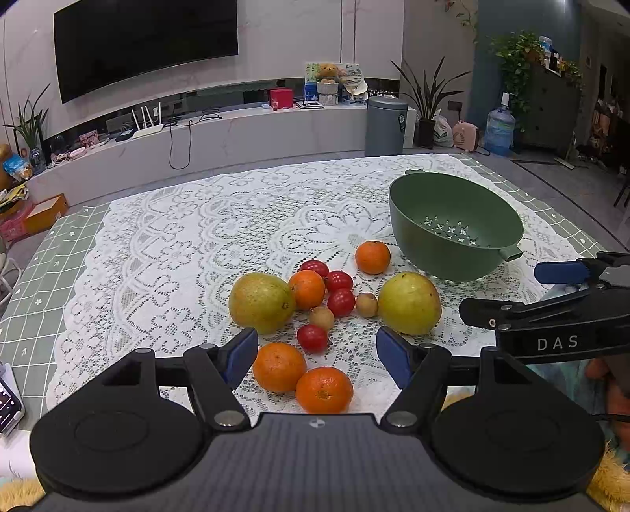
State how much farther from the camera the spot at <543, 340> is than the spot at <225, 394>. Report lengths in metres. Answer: approximately 0.026 meters
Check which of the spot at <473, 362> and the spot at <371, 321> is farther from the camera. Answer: the spot at <371, 321>
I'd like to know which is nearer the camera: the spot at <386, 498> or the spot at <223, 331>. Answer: the spot at <386, 498>
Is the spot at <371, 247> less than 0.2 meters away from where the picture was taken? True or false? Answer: false
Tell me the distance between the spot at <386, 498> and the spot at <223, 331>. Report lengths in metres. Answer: approximately 0.294 meters
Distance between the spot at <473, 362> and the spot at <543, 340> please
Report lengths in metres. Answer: approximately 0.044 meters
